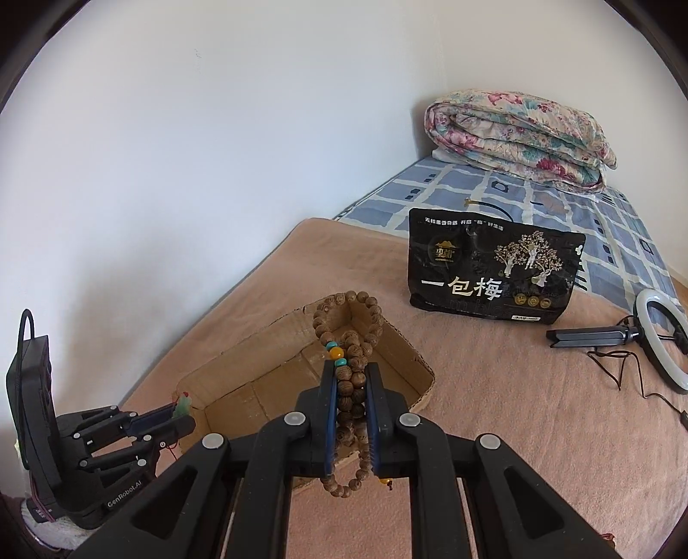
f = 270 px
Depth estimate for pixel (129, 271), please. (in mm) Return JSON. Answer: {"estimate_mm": 305}
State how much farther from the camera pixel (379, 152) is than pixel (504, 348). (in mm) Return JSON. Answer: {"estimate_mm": 418}
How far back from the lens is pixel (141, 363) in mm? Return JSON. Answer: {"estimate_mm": 355}
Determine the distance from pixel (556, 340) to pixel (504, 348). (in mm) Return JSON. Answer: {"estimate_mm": 83}
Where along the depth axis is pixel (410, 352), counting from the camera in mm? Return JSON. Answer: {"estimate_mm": 264}
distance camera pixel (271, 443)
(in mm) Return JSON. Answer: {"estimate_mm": 67}
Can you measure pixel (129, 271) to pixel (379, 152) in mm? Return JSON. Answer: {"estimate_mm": 727}
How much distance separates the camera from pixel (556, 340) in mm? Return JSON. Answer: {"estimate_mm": 275}
